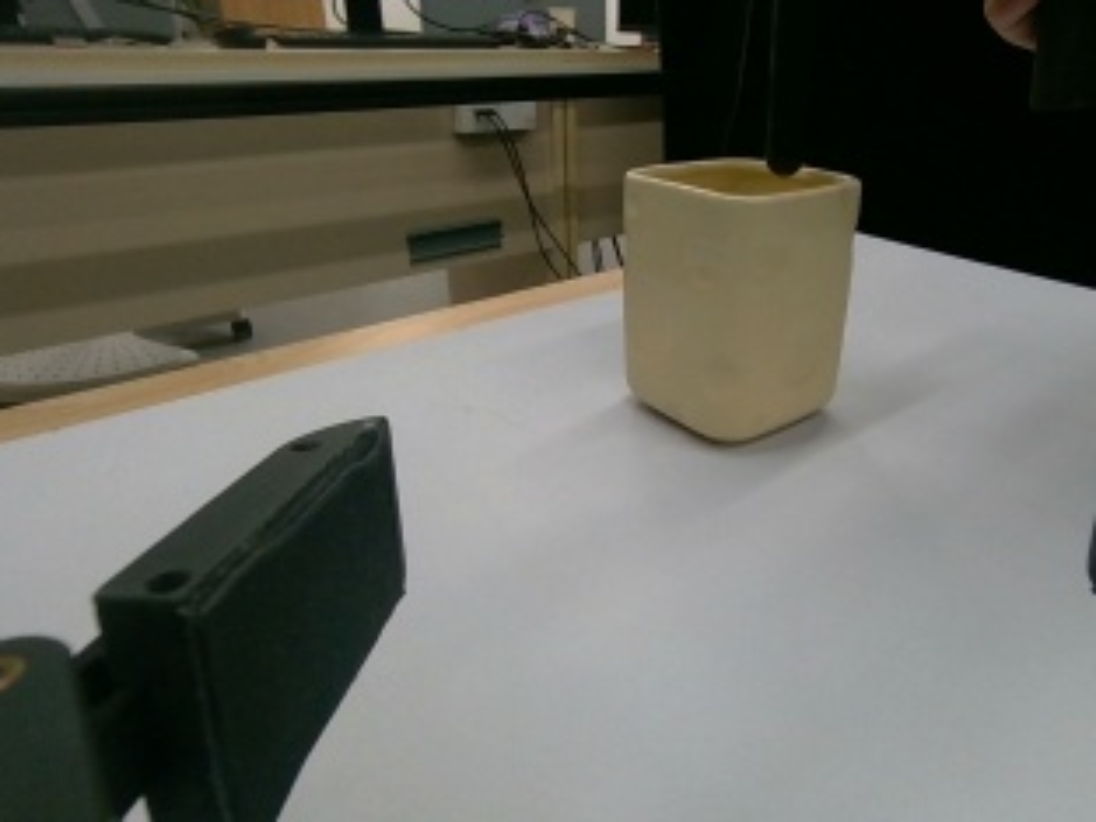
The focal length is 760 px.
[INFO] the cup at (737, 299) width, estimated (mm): 99
